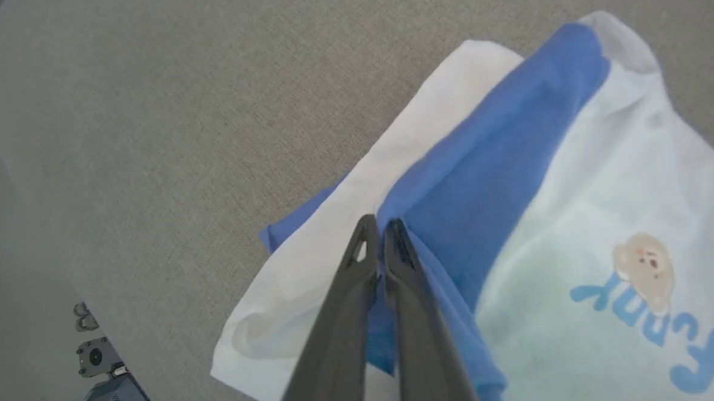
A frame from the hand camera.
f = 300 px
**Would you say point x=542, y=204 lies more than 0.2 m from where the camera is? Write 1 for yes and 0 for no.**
0

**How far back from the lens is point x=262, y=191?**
0.168 m.

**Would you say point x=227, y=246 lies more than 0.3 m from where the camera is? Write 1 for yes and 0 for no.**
0

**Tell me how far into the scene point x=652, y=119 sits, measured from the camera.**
0.134 m.

